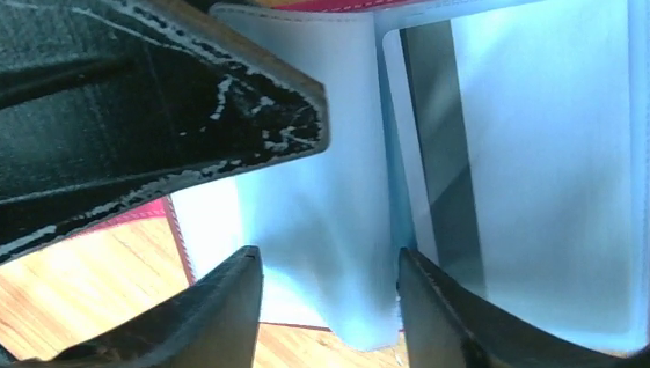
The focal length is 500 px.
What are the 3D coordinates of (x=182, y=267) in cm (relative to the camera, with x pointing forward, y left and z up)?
(19.0, 5.4, -3.2)

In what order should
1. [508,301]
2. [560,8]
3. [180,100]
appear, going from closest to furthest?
[180,100]
[560,8]
[508,301]

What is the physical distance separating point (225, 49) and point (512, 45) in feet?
0.240

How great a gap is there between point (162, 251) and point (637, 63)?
0.537 ft

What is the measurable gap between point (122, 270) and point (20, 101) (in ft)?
0.474

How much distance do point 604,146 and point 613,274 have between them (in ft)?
0.113

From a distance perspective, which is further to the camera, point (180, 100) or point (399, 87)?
point (399, 87)

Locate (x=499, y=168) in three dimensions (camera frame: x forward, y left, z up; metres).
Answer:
(0.126, -0.045, 0.004)

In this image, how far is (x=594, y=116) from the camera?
0.116m

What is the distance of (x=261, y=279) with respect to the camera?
0.444 feet

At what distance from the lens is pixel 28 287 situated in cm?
23.1

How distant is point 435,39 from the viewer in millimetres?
122

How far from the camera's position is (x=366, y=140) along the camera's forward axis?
0.416 feet

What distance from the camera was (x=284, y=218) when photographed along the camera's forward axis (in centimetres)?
13.7

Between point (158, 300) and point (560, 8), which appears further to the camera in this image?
point (158, 300)

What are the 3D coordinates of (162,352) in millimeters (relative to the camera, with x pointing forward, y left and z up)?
(72, 24, -25)

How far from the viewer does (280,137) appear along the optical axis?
8.9cm

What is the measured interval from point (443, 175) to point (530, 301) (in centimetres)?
4.3

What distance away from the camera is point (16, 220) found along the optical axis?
0.081m

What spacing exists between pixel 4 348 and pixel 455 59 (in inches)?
10.53

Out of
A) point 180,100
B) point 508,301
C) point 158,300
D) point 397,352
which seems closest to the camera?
point 180,100

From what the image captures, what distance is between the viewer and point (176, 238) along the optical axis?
0.184 meters

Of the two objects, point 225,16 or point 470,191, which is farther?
point 470,191
